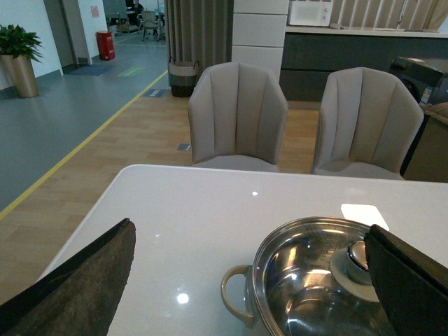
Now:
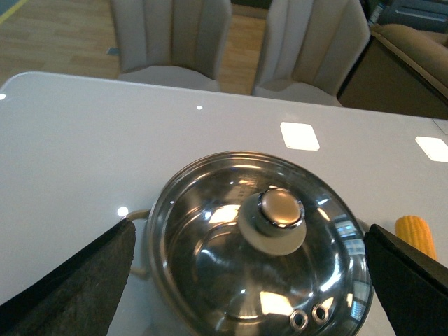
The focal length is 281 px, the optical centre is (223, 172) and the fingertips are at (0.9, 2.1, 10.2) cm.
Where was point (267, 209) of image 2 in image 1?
[357, 258]
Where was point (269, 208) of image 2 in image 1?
[359, 258]
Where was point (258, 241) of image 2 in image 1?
[353, 288]
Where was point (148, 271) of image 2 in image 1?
[255, 316]
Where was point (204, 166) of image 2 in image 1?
[291, 230]
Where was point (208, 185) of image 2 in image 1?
[296, 249]
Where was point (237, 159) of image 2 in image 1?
[320, 224]
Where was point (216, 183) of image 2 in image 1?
[303, 246]
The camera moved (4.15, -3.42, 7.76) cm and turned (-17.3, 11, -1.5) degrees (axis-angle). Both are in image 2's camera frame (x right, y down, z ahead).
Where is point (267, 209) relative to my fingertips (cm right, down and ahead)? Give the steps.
Same point in image 1: (357, 258)
Lens distortion: small
With the camera's turn undone = (357, 258) rotated by (17.3, -11, 1.5) degrees = (290, 170)
Disparity in y = 170 - 209 = -39 px
Pixels from centre = 170 - 172 = -2 px
Depth = (focal length × move down - pixels from centre × move ahead) / disparity = (281 × (-3.42) - (-2) × 7.76) / (-39) = (-961.02 - (-15.52)) / (-39) = -945.5 / (-39) = 24.2 cm
Right of the camera = (x - centre x) × depth / focal length = (267 - 223) × 24.2 / 281 = 3.8 cm
Down from the camera = (y - centre y) × depth / focal length = (209 - 172) × 24.2 / 281 = 3.2 cm
Offset = (right, down, depth) - fingertips = (3.8, 3.2, 24.2) - (0.9, 2.1, 10.2) = (2.9, 1.1, 14.0) cm
Would closing now pinch that exact spot? no
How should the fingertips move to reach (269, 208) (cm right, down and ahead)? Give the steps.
Same point in image 1: (359, 258)
Lens distortion: small
With the camera's turn undone = (359, 258) rotated by (17.3, -11, 1.5) degrees = (292, 170)
Disparity in y = 170 - 208 = -38 px
Pixels from centre = 170 - 172 = -2 px
Depth = (focal length × move down - pixels from centre × move ahead) / disparity = (281 × (-3.42) - (-2) × 7.76) / (-38) = (-961.02 - (-15.52)) / (-38) = -945.5 / (-38) = 24.9 cm
Right of the camera ≈ 4.2 cm
Down from the camera ≈ 3.3 cm
Offset = (right, down, depth) - fingertips = (4.2, 3.3, 24.9) - (0.9, 2.1, 10.2) = (3.3, 1.2, 14.7) cm
Would closing now pinch that exact spot? no
